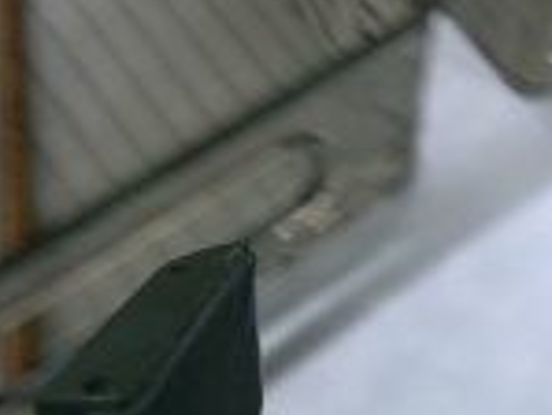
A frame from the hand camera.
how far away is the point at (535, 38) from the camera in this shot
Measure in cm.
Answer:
Around 19.7 cm
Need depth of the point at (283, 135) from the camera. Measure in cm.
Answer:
Around 15.2 cm
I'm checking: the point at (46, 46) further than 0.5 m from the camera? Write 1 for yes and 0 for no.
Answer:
0
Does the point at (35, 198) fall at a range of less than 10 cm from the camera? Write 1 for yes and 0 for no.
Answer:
0
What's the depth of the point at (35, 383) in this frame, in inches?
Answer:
Around 7.0 in
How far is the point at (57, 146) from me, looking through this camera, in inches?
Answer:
Around 9.2 in
